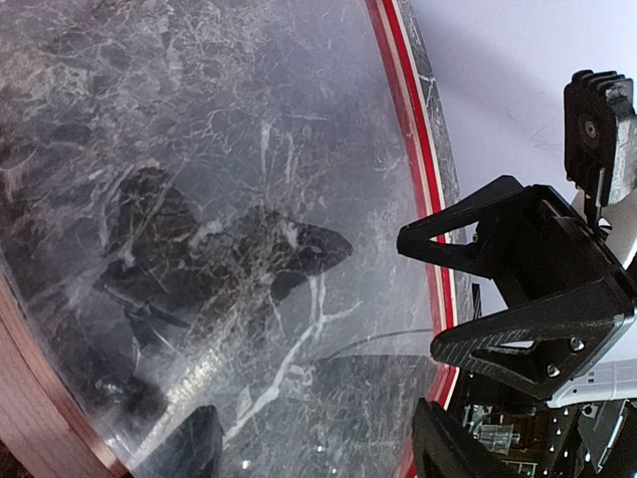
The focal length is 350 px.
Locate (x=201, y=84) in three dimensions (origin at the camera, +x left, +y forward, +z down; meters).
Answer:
(0.042, 0.112, -0.056)

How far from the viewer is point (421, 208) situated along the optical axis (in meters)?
0.315

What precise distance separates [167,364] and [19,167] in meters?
0.073

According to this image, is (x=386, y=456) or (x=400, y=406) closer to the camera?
(x=386, y=456)

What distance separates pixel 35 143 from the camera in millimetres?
65

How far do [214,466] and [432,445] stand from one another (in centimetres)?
8.2

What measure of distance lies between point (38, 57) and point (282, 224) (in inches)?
4.47

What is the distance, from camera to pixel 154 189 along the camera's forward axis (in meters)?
0.097

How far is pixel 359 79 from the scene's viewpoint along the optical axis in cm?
22.0

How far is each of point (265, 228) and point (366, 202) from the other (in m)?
0.095

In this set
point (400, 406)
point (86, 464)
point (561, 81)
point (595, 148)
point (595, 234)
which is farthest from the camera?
point (561, 81)

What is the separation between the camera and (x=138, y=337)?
3.54 inches

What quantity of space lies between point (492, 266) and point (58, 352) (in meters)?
0.220

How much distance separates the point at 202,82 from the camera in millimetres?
112

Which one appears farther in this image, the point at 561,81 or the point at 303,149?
the point at 561,81

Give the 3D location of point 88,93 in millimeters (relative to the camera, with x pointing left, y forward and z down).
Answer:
(65, 77, -42)

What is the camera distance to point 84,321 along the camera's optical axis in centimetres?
7.6

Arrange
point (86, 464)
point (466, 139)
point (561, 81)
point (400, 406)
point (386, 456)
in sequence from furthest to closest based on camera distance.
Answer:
point (466, 139) → point (561, 81) → point (400, 406) → point (386, 456) → point (86, 464)

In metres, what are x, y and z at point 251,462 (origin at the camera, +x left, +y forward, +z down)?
(0.028, 0.123, 0.095)

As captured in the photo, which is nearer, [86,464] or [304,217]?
[86,464]

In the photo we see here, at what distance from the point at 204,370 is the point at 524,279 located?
0.580 ft

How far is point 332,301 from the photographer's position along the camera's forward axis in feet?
0.589

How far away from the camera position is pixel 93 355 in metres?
0.077
